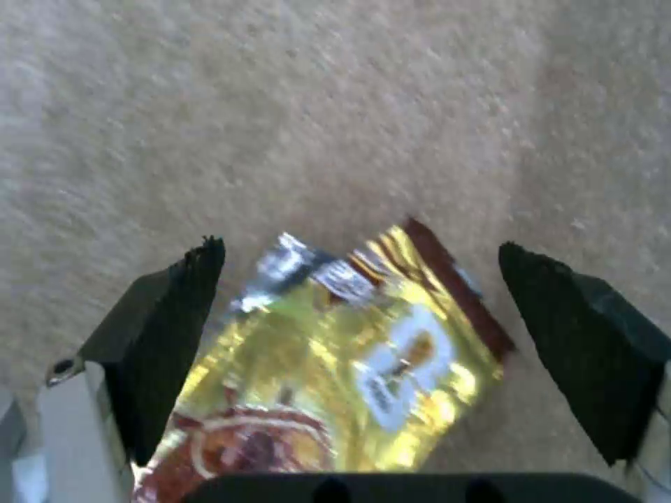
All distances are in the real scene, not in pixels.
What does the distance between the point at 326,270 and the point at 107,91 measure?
0.101 metres

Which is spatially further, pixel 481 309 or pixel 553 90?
pixel 553 90

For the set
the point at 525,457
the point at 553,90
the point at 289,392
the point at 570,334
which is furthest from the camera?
the point at 553,90

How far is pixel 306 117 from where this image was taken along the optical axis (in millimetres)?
151

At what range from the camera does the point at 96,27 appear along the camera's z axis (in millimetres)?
134

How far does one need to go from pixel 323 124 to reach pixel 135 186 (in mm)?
79

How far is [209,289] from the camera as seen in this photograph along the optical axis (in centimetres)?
11.2

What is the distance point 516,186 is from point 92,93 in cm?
19.4

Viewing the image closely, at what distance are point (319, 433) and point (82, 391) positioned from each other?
0.080m

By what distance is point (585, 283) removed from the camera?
0.091 metres

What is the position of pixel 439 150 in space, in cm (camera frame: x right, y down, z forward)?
(5.1, -3.9, 16.6)

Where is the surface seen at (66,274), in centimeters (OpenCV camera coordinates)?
(-9.8, 0.5, 12.2)

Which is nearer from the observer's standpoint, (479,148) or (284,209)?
(284,209)

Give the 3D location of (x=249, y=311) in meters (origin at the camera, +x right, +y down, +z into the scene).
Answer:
(-0.033, 0.016, 0.130)

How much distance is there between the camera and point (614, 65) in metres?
0.202

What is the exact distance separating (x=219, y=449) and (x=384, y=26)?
0.157 m

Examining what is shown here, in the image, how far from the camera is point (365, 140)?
157mm

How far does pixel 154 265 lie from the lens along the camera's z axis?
0.426ft

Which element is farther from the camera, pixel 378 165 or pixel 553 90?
pixel 553 90

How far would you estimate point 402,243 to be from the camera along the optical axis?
14.9 cm

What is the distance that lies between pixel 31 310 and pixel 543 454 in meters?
0.214

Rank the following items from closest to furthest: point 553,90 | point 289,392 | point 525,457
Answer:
point 289,392, point 525,457, point 553,90

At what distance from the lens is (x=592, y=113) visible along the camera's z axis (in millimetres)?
193
